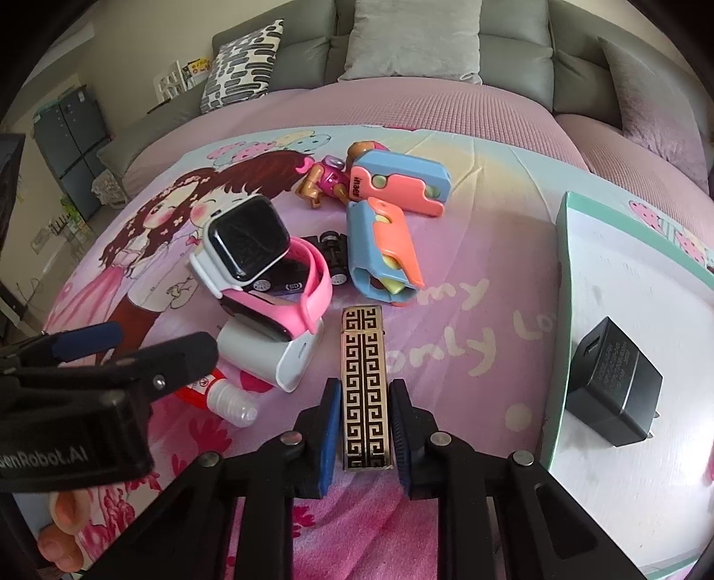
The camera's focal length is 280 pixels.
Give the 3D distance separating the gold key-pattern lighter located at (363,384) and the mint-rimmed tray located at (563,285). (in cm) 12.0
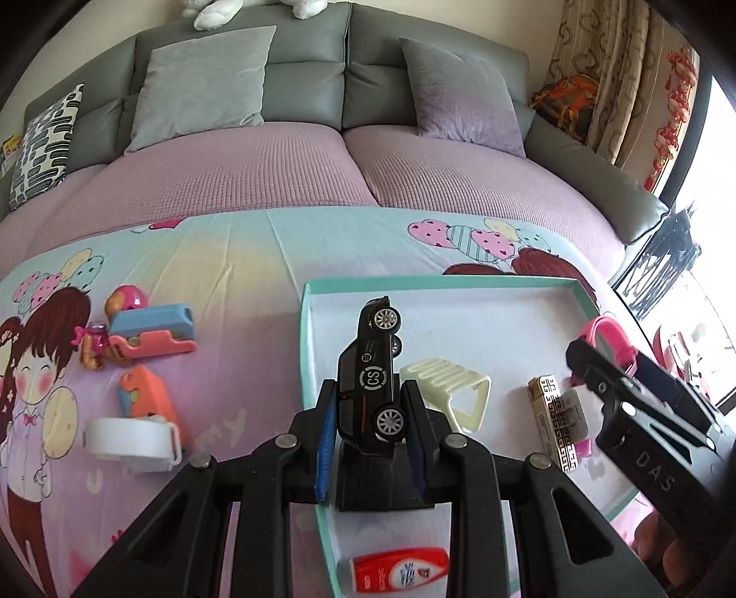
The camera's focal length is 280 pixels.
Give the 3D distance separating the cream plastic clip located at (446,389) and the grey-and-mauve sofa located at (321,152). (in cm) 51.7
